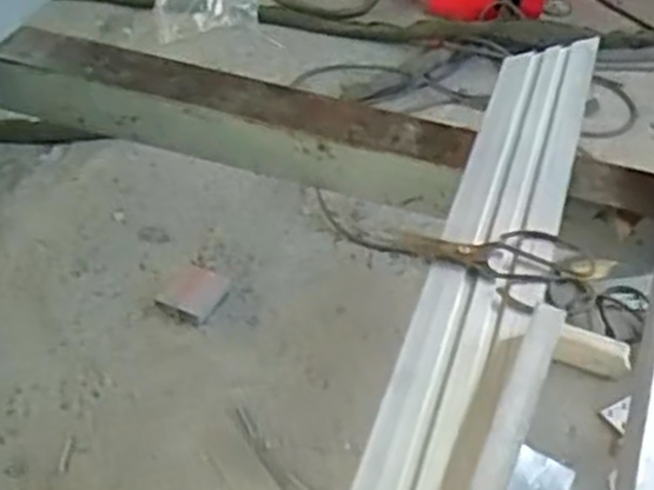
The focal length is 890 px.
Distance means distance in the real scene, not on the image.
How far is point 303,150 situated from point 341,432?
0.433m

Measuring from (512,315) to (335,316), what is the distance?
699 mm

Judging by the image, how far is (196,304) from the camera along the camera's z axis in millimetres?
1397

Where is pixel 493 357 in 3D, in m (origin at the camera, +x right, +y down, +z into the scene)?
(0.135, 0.091, 0.718)

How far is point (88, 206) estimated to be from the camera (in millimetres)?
1558

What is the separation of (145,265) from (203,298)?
0.121 meters

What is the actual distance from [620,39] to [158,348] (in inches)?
52.96

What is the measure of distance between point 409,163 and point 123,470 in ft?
1.828

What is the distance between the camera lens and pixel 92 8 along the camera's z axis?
199.3cm

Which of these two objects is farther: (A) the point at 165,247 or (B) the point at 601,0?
(B) the point at 601,0

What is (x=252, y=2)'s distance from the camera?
198.0 cm

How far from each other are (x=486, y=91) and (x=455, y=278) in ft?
4.017

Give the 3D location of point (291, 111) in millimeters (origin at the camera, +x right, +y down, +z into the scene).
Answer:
(-40, -154, 1035)

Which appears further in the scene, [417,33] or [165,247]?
[417,33]

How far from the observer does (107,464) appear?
1.188m

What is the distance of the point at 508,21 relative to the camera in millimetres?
1997

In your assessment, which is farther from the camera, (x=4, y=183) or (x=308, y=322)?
(x=4, y=183)

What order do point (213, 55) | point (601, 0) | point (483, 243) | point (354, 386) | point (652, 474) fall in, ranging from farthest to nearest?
1. point (601, 0)
2. point (213, 55)
3. point (354, 386)
4. point (483, 243)
5. point (652, 474)

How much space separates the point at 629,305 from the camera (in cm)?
144.0

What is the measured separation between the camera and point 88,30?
1.965 meters

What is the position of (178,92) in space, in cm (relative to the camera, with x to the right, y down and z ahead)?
(-17.4, -17.9, 106.2)

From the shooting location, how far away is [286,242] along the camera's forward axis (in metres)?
1.524

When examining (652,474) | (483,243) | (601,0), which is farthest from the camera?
(601,0)
